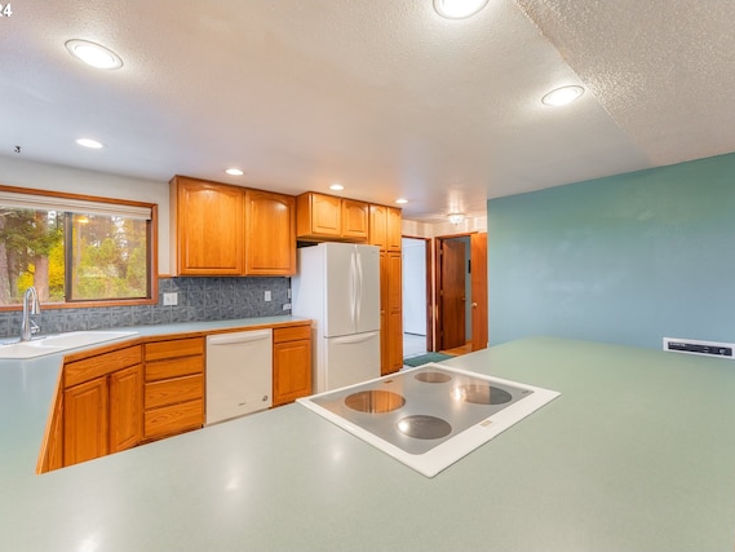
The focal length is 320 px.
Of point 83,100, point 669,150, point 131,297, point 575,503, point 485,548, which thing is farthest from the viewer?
point 131,297

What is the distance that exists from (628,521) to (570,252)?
2966 millimetres

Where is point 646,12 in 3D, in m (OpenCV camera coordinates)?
(0.91, -0.86, 1.05)

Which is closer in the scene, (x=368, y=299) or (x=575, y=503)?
(x=575, y=503)

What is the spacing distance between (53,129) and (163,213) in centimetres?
105

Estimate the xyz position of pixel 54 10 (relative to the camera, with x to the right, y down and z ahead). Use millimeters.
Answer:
(-1019, -863, 1043)

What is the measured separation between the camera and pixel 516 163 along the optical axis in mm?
2498

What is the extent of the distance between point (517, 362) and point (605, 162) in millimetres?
1927

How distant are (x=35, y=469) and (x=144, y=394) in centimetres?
187

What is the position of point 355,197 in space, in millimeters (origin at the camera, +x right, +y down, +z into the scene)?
(-126, -851, 3460)

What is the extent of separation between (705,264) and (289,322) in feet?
10.9

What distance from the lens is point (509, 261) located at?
3.49m

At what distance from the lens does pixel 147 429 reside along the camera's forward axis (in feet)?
7.60

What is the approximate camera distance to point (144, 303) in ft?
9.09

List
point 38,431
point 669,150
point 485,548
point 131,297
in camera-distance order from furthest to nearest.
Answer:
point 131,297, point 669,150, point 38,431, point 485,548

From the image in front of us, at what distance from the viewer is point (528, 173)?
9.02 ft

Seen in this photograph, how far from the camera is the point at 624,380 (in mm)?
1321

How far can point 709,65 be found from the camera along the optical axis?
1.32 metres

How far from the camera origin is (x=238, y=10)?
1.05 m

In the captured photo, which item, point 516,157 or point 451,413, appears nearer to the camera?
point 451,413

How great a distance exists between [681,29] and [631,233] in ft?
6.53

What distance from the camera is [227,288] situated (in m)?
3.19

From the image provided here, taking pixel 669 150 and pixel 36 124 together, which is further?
pixel 669 150
